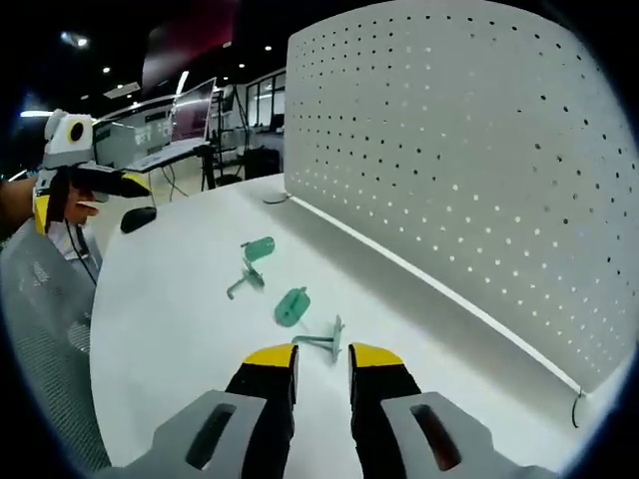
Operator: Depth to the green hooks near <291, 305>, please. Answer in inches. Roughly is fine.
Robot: It's about 8 in away.
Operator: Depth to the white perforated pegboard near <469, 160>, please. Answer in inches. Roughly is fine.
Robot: It's about 6 in away.
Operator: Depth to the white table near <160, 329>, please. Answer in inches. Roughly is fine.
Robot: It's about 6 in away.
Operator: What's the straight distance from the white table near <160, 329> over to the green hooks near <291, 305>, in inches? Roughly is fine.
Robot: Estimated: 6 in.
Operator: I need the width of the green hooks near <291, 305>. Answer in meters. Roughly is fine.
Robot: 0.03 m
